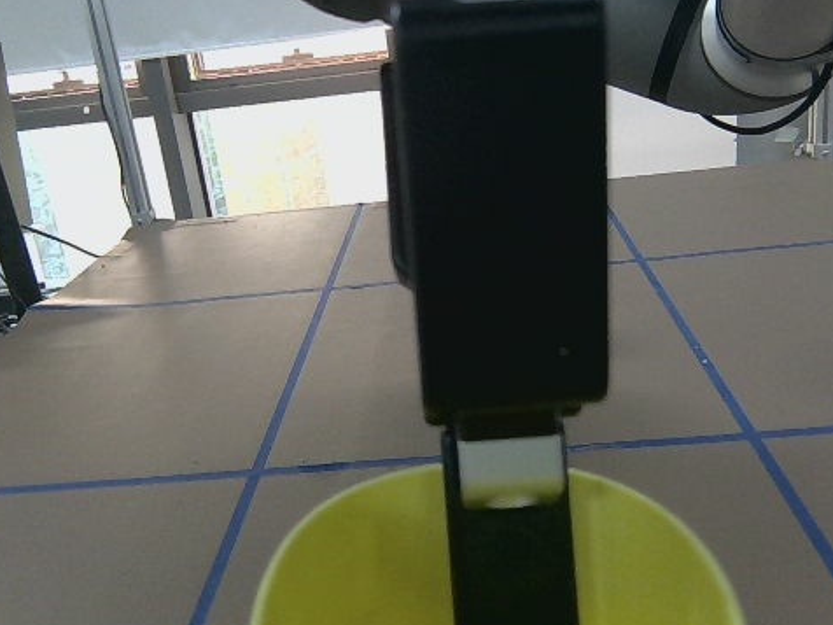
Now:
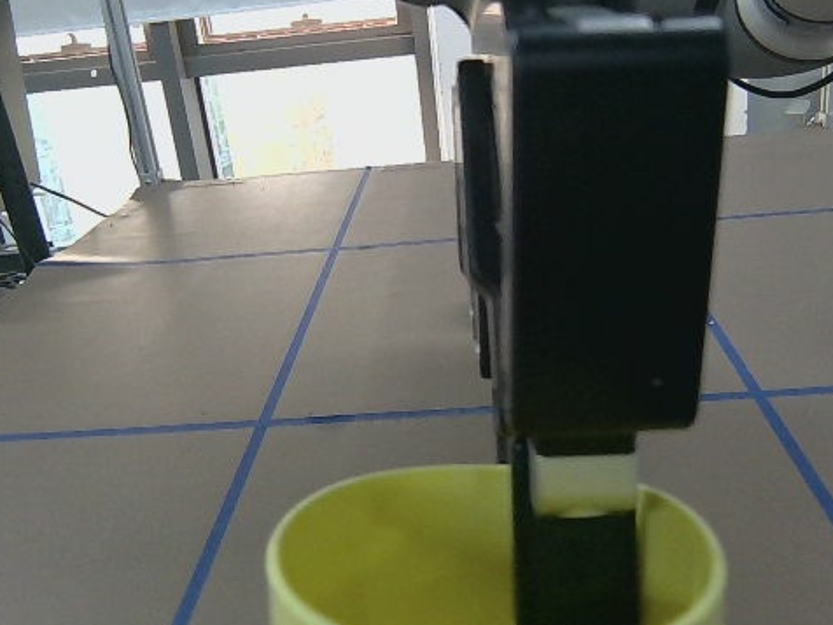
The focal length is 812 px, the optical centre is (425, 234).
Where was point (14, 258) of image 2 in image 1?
[6, 300]
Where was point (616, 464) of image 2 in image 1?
moved
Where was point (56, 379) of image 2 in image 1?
[47, 428]
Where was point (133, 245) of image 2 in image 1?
[125, 287]
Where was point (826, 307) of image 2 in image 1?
[818, 343]
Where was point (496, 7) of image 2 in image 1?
moved
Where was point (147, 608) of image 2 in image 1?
out of view
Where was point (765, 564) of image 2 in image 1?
[763, 614]
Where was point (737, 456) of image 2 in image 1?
[732, 500]
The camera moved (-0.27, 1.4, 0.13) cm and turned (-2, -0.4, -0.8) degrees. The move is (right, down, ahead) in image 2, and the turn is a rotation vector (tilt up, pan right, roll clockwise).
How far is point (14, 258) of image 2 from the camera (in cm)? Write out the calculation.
In image 1: (6, 300)
Lens distortion: small
With the camera's turn undone = (6, 300) rotated by (2, 0.4, 0.8) degrees = (13, 266)
Parallax in y = 266 - 258 = 8 px, too small to triangulate
Estimated depth: about 125.2 cm
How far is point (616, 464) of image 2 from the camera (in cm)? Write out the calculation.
In image 1: it moved, so can't triangulate
Estimated depth: about 15.2 cm
